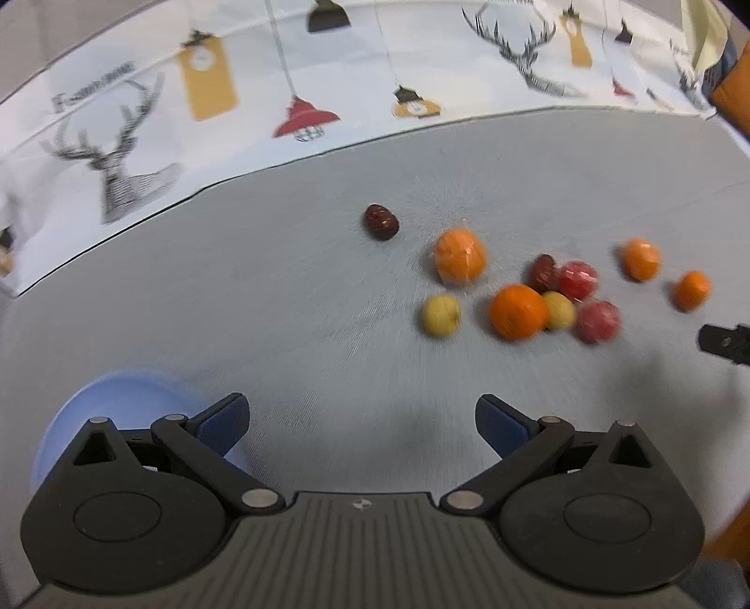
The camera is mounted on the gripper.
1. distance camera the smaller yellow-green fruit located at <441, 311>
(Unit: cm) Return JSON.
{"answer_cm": 21.0}
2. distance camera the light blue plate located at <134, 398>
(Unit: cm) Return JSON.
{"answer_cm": 19.1}
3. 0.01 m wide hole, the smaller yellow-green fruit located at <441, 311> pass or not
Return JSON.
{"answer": false}
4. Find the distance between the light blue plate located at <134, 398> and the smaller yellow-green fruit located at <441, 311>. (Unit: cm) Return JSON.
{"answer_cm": 21.0}
